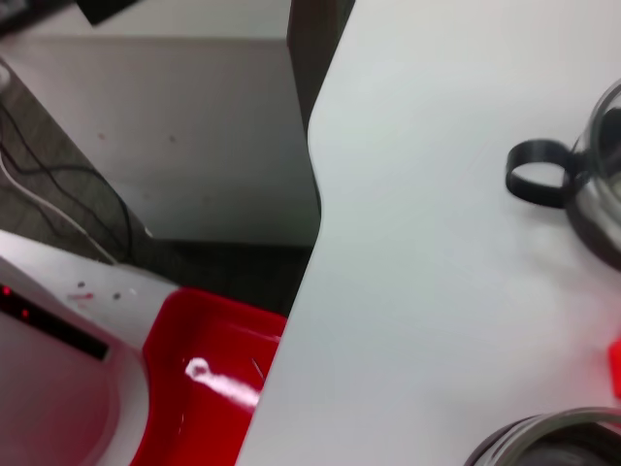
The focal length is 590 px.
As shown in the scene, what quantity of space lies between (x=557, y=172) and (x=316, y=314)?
12.3 cm

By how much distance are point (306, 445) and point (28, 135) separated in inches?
48.17

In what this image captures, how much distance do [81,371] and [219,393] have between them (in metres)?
0.21

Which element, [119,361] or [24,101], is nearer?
[119,361]

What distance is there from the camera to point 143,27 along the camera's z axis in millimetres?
578

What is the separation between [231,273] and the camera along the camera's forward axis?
106.5 cm

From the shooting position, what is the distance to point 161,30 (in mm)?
573

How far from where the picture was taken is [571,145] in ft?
0.87

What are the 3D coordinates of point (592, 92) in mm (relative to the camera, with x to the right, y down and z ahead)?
(127, -66, 272)

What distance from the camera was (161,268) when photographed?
42.78 inches

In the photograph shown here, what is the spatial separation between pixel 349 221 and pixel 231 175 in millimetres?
562

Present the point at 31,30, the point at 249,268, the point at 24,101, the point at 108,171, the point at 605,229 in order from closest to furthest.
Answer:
the point at 605,229
the point at 31,30
the point at 108,171
the point at 249,268
the point at 24,101

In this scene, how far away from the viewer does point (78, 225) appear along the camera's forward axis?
1.15 metres

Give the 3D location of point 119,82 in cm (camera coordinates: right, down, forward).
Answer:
(-21.1, -16.7, 63.8)

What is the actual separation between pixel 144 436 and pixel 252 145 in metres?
0.36

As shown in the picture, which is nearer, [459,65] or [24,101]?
[459,65]

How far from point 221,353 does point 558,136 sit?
57.8 cm

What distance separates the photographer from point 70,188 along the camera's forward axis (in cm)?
118.4

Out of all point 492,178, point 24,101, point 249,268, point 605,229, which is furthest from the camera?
point 24,101

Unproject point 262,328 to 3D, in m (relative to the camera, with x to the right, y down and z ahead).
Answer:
(-0.070, 0.119, 0.762)

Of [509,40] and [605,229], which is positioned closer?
[605,229]

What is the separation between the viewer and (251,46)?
1.845 ft

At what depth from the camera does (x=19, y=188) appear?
120.3 centimetres
